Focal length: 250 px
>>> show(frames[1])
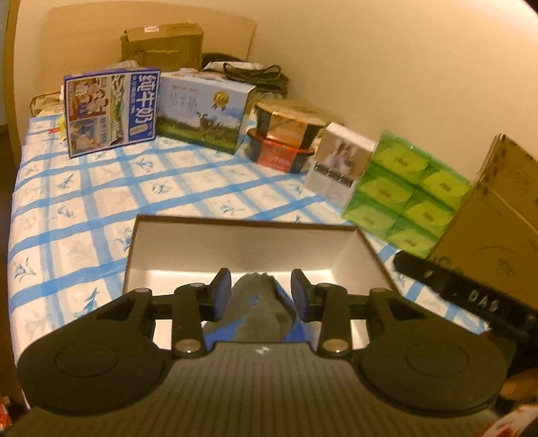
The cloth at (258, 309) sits three hundred seven millimetres from the camera.
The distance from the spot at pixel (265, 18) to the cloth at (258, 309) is one thousand seven hundred sixty millimetres.
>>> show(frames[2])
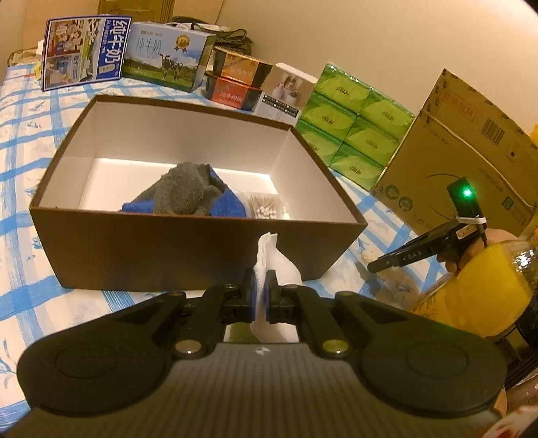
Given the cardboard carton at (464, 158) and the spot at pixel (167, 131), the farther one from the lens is the cardboard carton at (464, 158).
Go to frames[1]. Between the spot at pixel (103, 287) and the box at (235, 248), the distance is two hundred fourteen millimetres.
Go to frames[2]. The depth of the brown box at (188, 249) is two hundred eight millimetres.
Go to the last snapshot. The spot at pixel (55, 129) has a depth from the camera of three hundred sixty-two millimetres.
